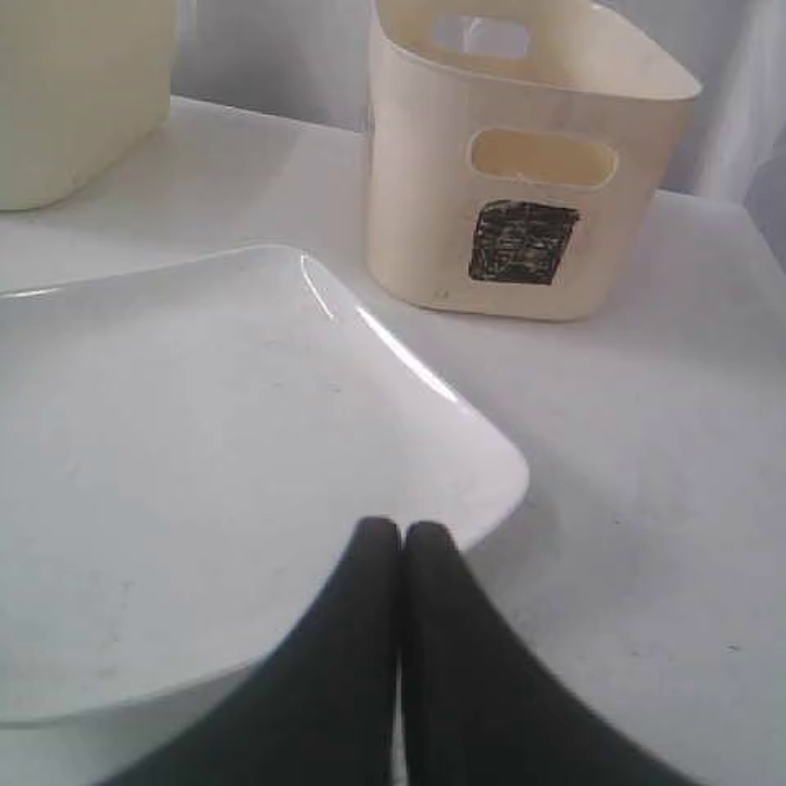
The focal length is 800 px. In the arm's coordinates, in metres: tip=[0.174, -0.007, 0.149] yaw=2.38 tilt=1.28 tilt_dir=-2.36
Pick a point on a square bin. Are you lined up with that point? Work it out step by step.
Square bin: at (529, 154)
Where the gripper would land if lowered vertically: below the picture
Gap right in the picture ≈ 0.084 m
Gap up in the picture ≈ 0.357 m
Picture right, in the arm's axes = (cos(yaw), sin(yaw)) = (cos(2.38), sin(2.38)) = (-0.724, 0.690)
Picture up, in the arm's axes = (-sin(yaw), cos(yaw)) = (-0.690, -0.724)
Move = gap right · picture right + gap up · picture up = 0.084 · (-0.724, 0.690) + 0.357 · (-0.690, -0.724) = (-0.307, -0.201) m
New position = tip + move = (0.174, -0.007) + (-0.307, -0.201) = (-0.133, -0.208) m
Length of the move = √((-0.307)² + (-0.201)²) = 0.367 m
Lined up (within 0.02 m)? 0.367 ≥ 0.02, so no
